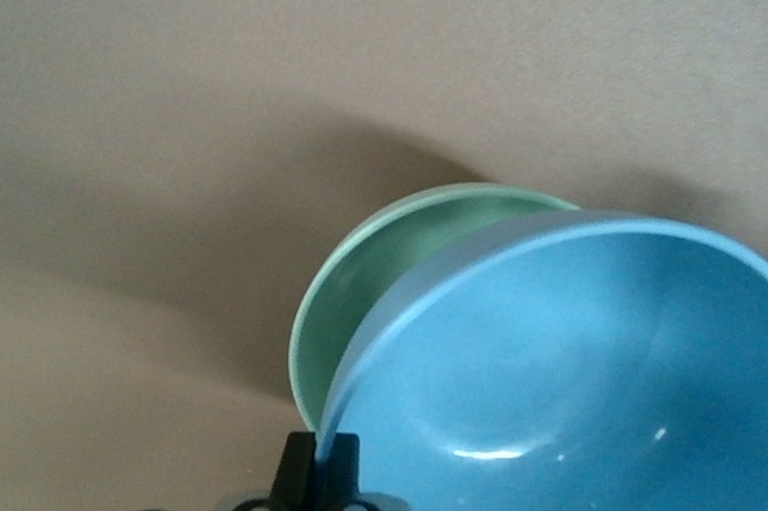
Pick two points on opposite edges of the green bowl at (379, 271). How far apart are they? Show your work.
Real size ≈ 10.0 cm
Edges: (288, 371), (502, 185)
Size in pixels = √((502 − 288)² + (371 − 185)²) = 284 px
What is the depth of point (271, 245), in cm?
25.8
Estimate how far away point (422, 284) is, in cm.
14.0
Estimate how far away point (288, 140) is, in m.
0.241
